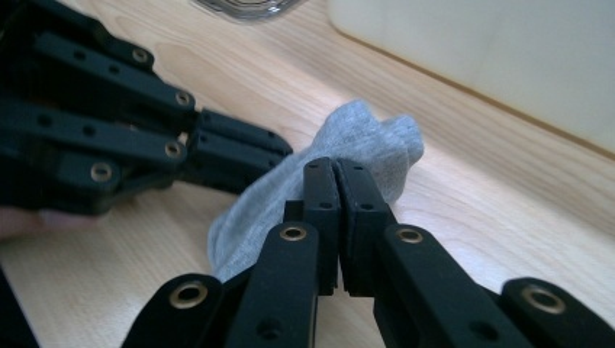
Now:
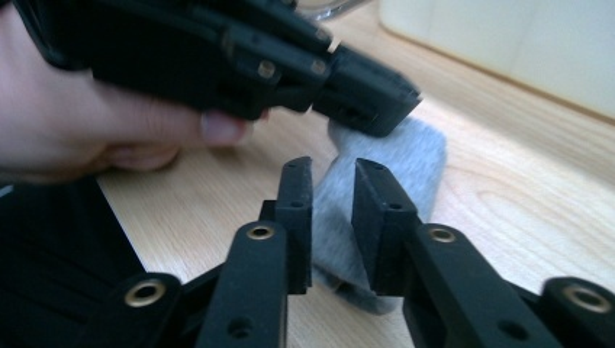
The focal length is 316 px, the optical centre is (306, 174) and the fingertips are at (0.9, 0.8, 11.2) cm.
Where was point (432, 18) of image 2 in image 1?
[387, 20]
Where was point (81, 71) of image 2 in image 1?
out of view
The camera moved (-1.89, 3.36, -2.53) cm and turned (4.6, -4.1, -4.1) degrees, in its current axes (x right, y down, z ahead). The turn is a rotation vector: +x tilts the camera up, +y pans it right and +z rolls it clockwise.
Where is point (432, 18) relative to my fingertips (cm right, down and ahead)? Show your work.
Same point in image 1: (387, 20)
Lens distortion: small
Without the rotation = (387, 20) rotated by (-4.6, 4.1, 4.1) degrees = (418, 54)
Parallax in y = 54 − 18 = 36 px
Pixels from centre = 54 − 174 = -120 px
Depth = (focal length × move down − pixels from centre × move ahead) / parallax = (316 × 3.36 − (-120) × (-2.53)) / 36 = (1061.76 − 303.6) / 36 = 758.16 / 36 = 21.1 cm
Right of the camera ≈ 8.5 cm
Down from the camera ≈ -10.6 cm
From the fingertips = (right, down, depth) − fingertips = (8.5, -10.6, 21.1) − (0.9, 0.8, 11.2) = (7.6, -11.4, 9.9) cm
Between the fingers? no
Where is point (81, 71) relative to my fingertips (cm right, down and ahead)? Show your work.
Same point in image 1: out of view, so can't triangulate
Depth by eye ≈ 9.9 cm
Right of the camera = (x − centre x) × depth / focal length = (81 − 306) × 9.9 / 316 = -7.0 cm
Down from the camera = (y − centre y) × depth / focal length = (71 − 174) × 9.9 / 316 = -3.2 cm
From the fingertips = (right, down, depth) − fingertips = (-7.0, -3.2, 9.9) − (0.9, 0.8, 11.2) = (-7.9, -4.0, -1.3) cm
Between the fingers? no
